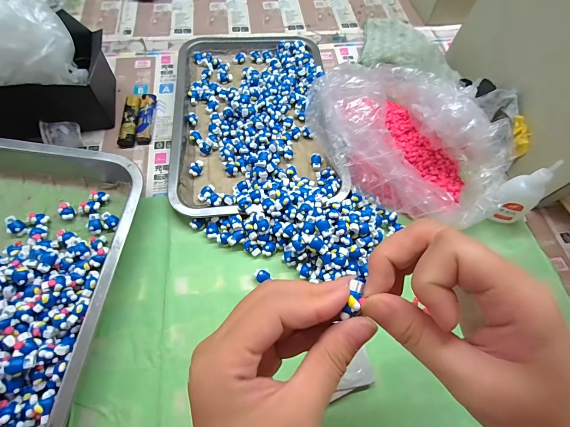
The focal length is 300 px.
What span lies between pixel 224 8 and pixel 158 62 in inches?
6.91

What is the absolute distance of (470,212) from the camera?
0.321 meters

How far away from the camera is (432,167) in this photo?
1.218ft

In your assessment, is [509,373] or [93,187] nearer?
[509,373]

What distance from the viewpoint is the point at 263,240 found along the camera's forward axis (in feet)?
1.048

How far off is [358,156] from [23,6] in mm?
356

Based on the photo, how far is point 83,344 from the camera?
240 mm

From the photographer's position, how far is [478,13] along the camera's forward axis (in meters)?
0.434

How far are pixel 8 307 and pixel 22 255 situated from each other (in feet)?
0.172

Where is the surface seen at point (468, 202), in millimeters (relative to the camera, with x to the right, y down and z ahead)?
(211, -13, 343)

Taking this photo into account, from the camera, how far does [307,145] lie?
0.402 m

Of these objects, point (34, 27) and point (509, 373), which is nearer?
point (509, 373)

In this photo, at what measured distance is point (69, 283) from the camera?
0.918ft

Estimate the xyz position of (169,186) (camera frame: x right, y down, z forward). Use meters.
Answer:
(-0.129, -0.030, 0.336)

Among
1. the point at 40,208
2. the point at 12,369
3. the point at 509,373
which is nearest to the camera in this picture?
the point at 509,373

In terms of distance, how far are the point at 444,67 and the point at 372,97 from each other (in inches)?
8.70

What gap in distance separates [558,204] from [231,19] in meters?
0.557

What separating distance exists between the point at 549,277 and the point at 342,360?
318mm

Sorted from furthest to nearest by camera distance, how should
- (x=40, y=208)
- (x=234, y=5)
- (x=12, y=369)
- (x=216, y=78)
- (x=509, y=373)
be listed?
(x=234, y=5)
(x=216, y=78)
(x=40, y=208)
(x=12, y=369)
(x=509, y=373)

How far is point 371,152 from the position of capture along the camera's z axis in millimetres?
329

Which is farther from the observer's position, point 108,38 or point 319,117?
point 108,38

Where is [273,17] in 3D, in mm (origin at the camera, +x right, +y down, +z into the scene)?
(-20, -349, 531)

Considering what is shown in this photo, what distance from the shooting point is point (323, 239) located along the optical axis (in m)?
0.304
